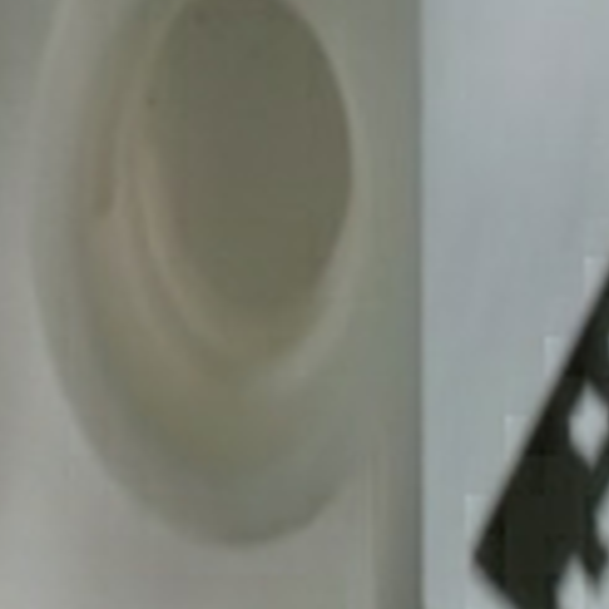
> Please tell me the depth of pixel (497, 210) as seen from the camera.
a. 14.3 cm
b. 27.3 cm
a
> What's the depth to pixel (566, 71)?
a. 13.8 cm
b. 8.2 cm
a
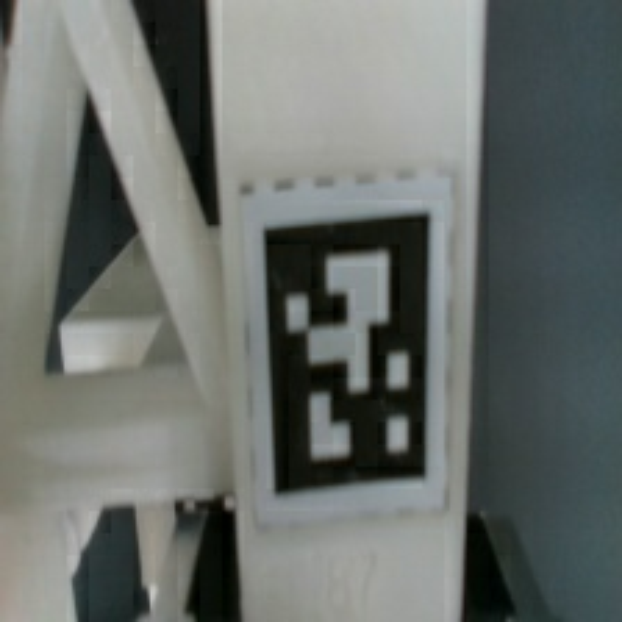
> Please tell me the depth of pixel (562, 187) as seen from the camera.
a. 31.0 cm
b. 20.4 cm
b
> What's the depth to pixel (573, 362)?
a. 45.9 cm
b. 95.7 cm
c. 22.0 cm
c
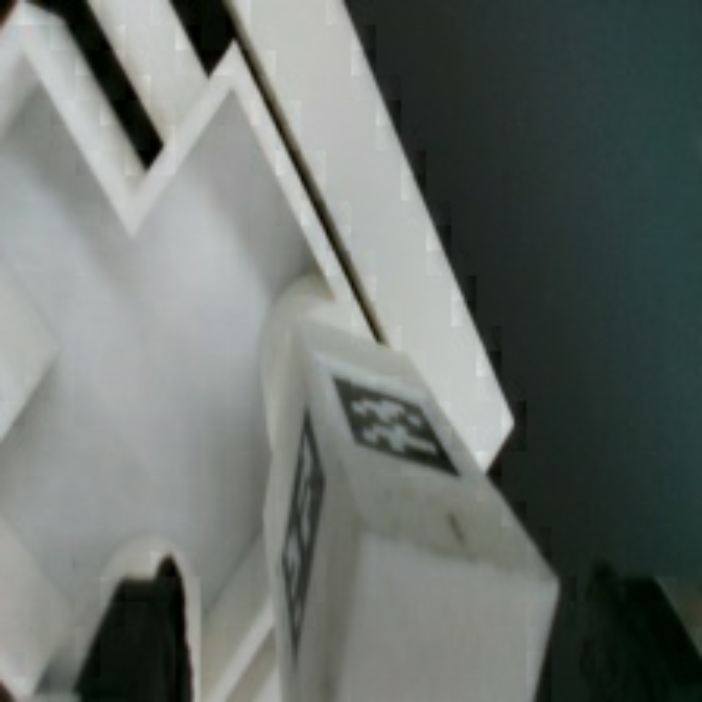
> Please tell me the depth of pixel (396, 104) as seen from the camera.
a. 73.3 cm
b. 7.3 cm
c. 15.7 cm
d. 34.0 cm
c
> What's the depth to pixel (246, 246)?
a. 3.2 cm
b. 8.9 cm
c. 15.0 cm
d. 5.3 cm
c
